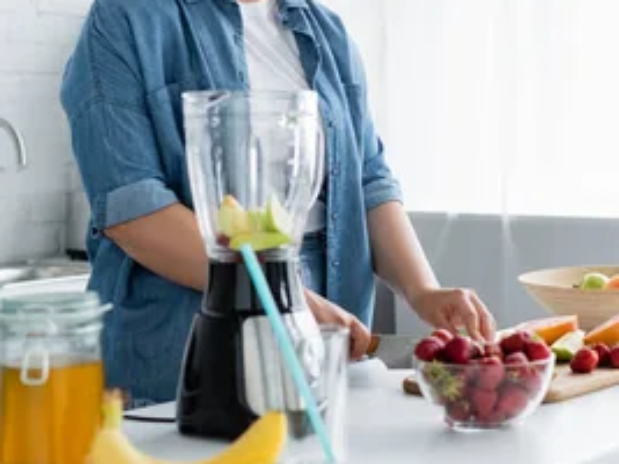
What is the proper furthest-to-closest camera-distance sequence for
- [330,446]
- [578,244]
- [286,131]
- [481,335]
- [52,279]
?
[578,244], [52,279], [481,335], [286,131], [330,446]

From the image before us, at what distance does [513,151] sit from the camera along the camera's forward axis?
4.33 metres

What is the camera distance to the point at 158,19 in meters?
2.07

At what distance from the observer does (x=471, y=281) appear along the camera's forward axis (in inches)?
176

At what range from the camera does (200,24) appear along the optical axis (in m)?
2.12

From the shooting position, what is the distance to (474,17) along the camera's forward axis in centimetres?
440

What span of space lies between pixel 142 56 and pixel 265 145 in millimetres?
477

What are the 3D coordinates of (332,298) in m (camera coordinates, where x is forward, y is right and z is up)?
(2.23, 0.04, -0.10)

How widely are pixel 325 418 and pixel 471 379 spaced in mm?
244

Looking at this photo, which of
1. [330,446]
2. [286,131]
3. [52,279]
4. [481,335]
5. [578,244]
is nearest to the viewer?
[330,446]

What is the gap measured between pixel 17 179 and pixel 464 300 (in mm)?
2288

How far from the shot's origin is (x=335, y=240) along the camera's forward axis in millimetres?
2237

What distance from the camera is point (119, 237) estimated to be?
2007mm

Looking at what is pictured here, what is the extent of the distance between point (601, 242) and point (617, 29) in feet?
2.09

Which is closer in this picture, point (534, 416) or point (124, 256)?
point (534, 416)

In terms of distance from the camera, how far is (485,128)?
4.40m

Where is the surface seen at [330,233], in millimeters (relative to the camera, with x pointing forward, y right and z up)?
(2225, 33, -2)

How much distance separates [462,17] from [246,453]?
3.32 meters

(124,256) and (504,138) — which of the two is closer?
(124,256)

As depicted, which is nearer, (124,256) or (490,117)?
(124,256)

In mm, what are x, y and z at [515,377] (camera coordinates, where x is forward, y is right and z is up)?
(1557, 227, -159)

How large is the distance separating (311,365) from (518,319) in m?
3.10

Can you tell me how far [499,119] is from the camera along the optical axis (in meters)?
4.34
